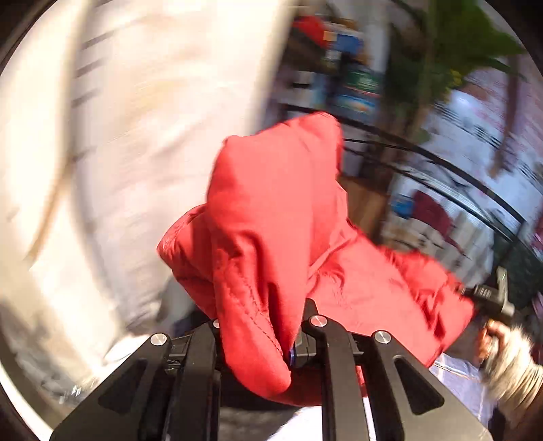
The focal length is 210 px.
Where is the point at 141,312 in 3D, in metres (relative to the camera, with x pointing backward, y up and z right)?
(-0.281, -0.142, -0.215)

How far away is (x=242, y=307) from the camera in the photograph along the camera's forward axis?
7.5 centimetres

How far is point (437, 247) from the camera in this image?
3.833 feet

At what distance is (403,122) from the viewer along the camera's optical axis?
1.455 m

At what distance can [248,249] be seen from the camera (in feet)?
0.267

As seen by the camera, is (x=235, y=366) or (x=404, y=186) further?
(x=404, y=186)

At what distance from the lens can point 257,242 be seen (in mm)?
83

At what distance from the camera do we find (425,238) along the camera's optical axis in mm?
1205

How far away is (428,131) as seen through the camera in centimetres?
150.2

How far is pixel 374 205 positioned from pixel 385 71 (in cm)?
160.1

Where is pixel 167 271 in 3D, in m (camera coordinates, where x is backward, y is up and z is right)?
(-0.292, -0.068, -0.159)

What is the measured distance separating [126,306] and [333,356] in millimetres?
323

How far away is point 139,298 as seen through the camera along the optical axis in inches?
10.22

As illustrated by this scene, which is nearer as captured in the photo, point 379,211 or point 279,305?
point 279,305

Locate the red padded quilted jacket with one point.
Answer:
[282, 237]

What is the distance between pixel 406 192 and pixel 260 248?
6.027 feet

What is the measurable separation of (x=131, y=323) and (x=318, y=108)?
1.291 metres

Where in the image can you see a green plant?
(472, 37)

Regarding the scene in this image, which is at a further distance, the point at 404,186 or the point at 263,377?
the point at 404,186
